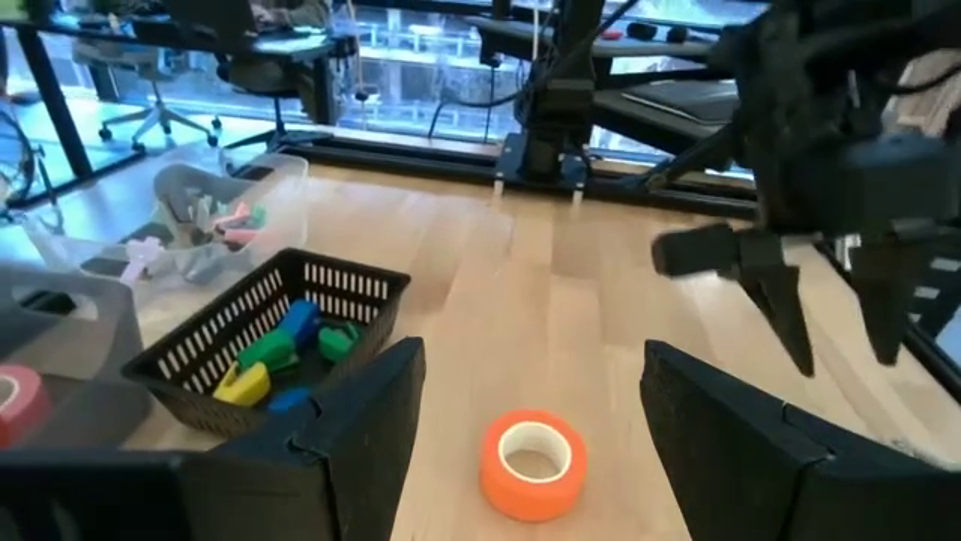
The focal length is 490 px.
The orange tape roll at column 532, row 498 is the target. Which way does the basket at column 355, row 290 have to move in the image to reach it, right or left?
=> right
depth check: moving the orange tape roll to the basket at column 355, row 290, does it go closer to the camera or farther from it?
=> farther
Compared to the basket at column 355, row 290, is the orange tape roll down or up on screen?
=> down
